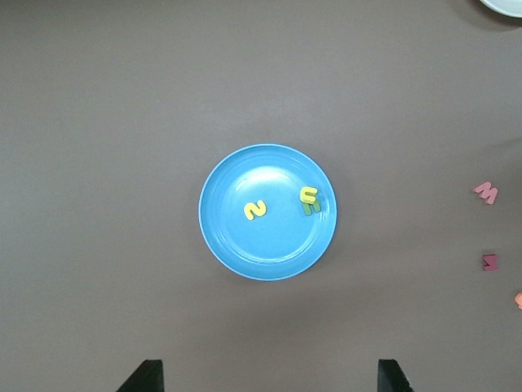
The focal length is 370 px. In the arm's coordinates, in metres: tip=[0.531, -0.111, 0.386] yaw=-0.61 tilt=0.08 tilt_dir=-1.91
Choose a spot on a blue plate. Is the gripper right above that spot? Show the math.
Blue plate: at (274, 246)
Where the gripper would land: (282, 229)
Gap right in the image ≈ -0.012 m
Gap up in the image ≈ -0.026 m
Image right, in the arm's axes = (cos(yaw), sin(yaw)) = (cos(-0.61), sin(-0.61)) = (0.820, -0.573)
Image up, in the arm's axes = (-sin(yaw), cos(yaw)) = (0.573, 0.820)
Move = gap right × image right + gap up × image up = -0.012 × (0.820, -0.573) + (-0.026) × (0.573, 0.820) = (-0.025, -0.014) m
Goal = tip + move = (0.531, -0.111) + (-0.025, -0.014) = (0.506, -0.125) m
Length of the move = √((-0.025)² + (-0.014)²) = 0.029 m
Lined up (within 0.02 m)? 0.029 ≥ 0.02, so no
